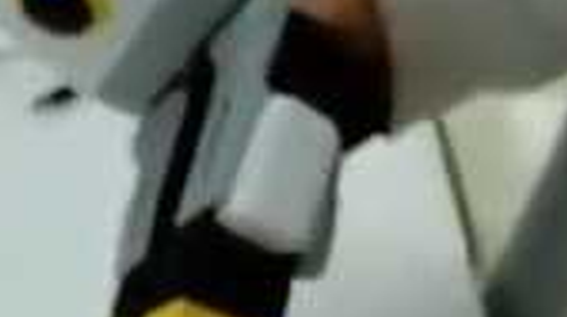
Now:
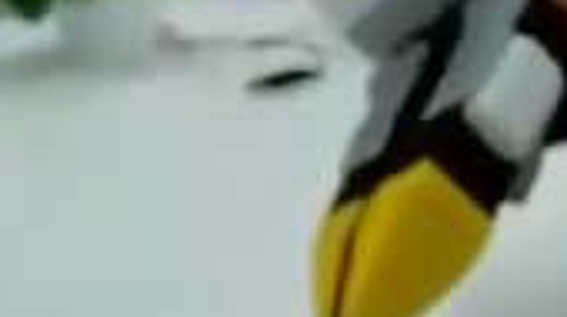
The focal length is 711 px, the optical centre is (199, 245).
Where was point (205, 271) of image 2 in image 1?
out of view
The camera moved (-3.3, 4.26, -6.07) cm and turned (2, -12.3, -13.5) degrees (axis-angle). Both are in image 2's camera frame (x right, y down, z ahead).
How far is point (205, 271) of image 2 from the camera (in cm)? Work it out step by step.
Same point in image 1: out of view, so can't triangulate
Depth by eye ≈ 36.2 cm
